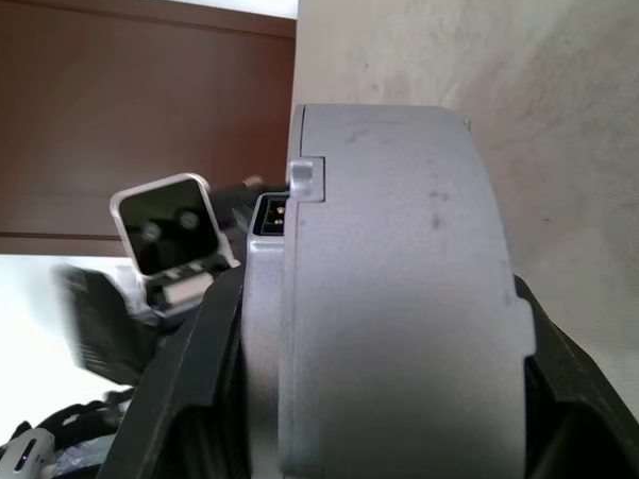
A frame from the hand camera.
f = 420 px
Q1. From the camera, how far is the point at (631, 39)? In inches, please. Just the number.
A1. 4.7

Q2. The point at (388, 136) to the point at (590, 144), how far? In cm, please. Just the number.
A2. 9.1

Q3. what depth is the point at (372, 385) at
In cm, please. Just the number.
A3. 5.7

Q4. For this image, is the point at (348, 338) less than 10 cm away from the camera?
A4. Yes.

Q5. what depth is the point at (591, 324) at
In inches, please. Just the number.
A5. 5.1

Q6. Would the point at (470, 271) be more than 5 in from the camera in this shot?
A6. No.

